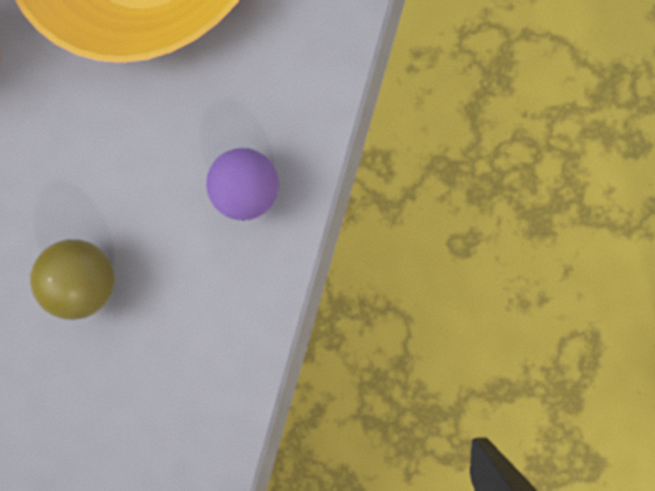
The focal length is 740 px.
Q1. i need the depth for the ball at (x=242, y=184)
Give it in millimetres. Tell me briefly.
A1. Roughly 328 millimeters from the viewpoint.

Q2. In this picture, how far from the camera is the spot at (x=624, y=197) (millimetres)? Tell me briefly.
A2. Roughly 1139 millimeters.

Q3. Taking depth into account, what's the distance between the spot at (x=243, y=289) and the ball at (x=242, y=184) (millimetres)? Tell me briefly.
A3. ~59 millimeters

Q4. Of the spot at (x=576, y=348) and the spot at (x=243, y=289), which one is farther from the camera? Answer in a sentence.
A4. It would be the spot at (x=576, y=348).

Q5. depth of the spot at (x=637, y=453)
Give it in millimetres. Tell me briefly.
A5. Looks like 1121 millimeters.

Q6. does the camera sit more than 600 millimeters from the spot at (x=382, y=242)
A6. Yep

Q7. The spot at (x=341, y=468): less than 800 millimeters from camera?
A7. Nope

